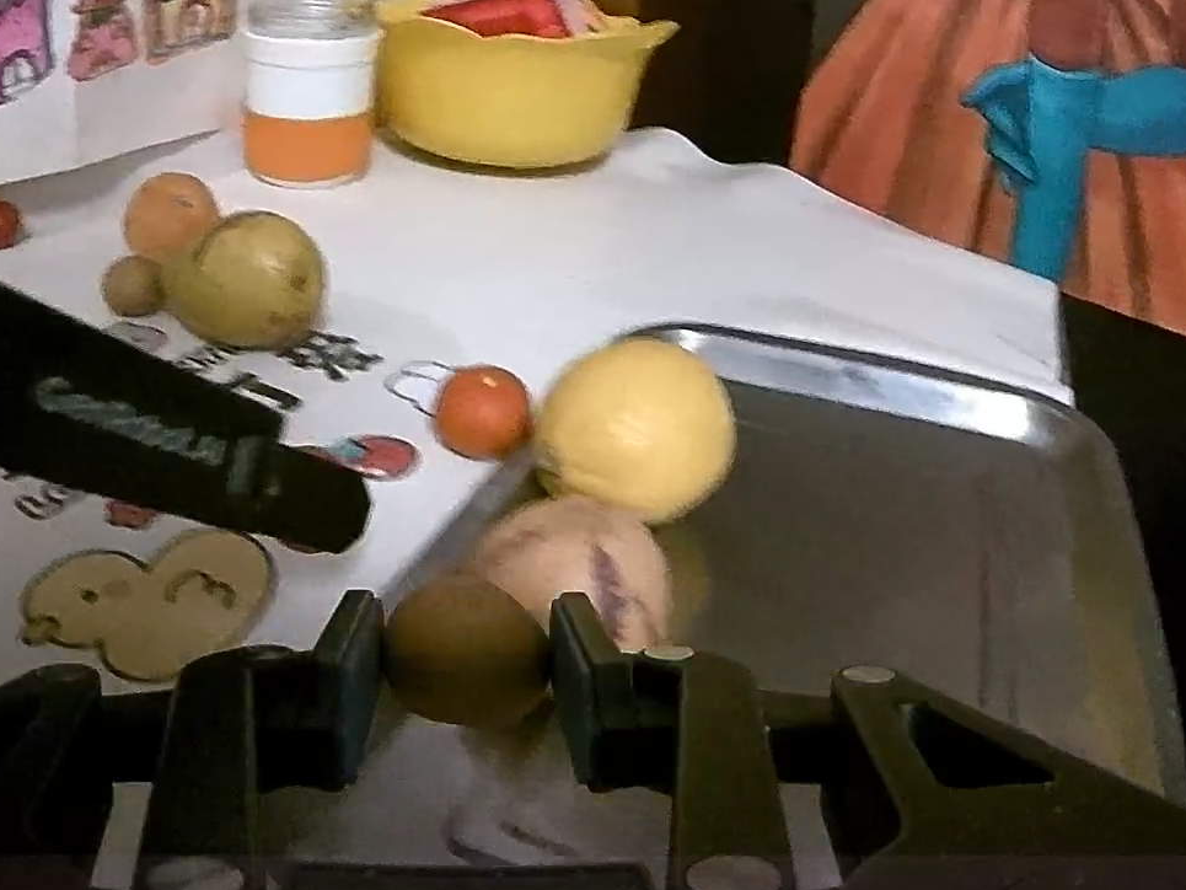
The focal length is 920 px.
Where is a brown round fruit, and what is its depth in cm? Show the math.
Position in the image: (466, 654)
Endpoints: (461, 724), (470, 574)
Size in pixels = sqrt((470 - 461)^2 + (724 - 574)^2) = 150 px
Real size ≈ 2.4 cm
Distance = focal length * real size / size in pixels = 920 * 2.4 / 150 = 14.7 cm
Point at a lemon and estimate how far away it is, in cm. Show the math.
Position in the image: (637, 427)
Endpoints: (546, 397), (733, 457)
Size in pixels = sqrt((733 - 546)^2 + (457 - 397)^2) = 196 px
Real size ≈ 5.6 cm
Distance = focal length * real size / size in pixels = 920 * 5.6 / 196 = 26.3 cm
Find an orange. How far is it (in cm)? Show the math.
Position in the image: (487, 405)
Endpoints: (482, 365), (482, 460)
Size in pixels = 460 - 365 = 95 px
Real size ≈ 3.1 cm
Distance = focal length * real size / size in pixels = 920 * 3.1 / 95 = 30.0 cm
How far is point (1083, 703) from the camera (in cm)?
19.5
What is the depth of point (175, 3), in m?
0.461
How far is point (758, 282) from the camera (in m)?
0.464
